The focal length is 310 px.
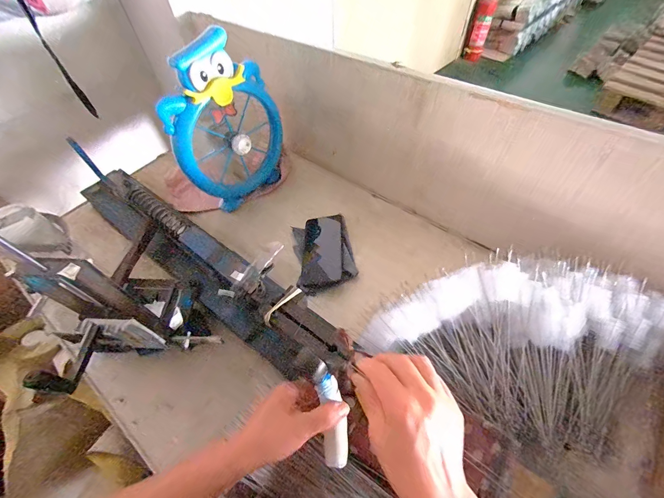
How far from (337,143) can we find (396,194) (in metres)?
0.170

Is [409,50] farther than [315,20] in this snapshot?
Yes

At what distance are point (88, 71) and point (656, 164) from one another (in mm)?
1251

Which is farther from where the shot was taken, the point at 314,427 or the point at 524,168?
the point at 524,168

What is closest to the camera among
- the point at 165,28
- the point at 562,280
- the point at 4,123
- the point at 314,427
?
the point at 314,427

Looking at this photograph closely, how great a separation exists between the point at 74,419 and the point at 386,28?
2.247 m

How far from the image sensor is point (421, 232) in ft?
2.138

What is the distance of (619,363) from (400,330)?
0.286 metres

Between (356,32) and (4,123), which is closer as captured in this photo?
(4,123)

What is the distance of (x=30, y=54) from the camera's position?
717mm

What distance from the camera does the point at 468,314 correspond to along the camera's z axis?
408 mm

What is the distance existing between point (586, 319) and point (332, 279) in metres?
0.372

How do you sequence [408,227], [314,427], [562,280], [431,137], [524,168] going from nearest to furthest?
[314,427] < [562,280] < [524,168] < [431,137] < [408,227]

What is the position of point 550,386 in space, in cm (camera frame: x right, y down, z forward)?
(28.4, 18.0, 40.1)

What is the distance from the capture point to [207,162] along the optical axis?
24.25 inches

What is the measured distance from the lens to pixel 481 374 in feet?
1.336

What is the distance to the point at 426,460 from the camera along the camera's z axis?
0.756 feet

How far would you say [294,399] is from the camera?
33.6 centimetres

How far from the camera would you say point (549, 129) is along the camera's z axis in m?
0.404

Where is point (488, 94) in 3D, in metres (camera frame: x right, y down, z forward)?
(0.218, -0.215, 0.430)

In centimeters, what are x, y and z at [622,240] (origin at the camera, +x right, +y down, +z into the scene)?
(40.5, -1.2, 43.0)

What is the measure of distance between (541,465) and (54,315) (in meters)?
1.141

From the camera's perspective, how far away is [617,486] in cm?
38.3
